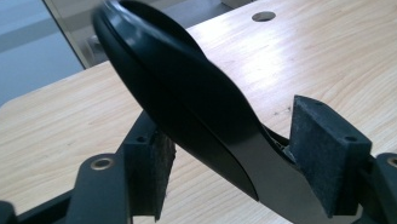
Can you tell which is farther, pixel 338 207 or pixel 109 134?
pixel 109 134

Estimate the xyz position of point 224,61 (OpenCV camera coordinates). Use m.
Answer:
(0.046, -0.089, 0.454)

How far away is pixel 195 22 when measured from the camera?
6.502 ft

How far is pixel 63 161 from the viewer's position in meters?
0.36

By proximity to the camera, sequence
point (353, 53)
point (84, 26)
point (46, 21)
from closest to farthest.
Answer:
point (353, 53) < point (46, 21) < point (84, 26)

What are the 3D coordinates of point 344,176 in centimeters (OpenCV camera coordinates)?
(4.0, 1.8, 7.2)

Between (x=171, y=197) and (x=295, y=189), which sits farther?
(x=171, y=197)

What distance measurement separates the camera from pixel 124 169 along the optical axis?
6.8 centimetres

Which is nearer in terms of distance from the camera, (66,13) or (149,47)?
(149,47)

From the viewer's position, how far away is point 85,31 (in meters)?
1.40

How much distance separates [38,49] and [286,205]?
58.36 inches

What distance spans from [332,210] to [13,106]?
57.2cm

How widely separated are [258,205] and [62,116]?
0.35 meters

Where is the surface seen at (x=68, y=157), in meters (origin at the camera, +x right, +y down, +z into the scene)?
(-0.178, 0.061, 0.368)

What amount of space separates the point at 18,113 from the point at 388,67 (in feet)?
1.98

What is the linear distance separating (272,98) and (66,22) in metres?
1.31

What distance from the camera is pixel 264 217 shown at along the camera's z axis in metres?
0.25

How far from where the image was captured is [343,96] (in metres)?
0.33

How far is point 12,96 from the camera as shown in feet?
4.47

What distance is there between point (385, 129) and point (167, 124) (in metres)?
0.30

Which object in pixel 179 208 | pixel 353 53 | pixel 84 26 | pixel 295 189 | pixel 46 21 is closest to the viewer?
pixel 295 189

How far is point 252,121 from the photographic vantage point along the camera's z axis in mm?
77

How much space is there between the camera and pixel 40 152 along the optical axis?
388 mm
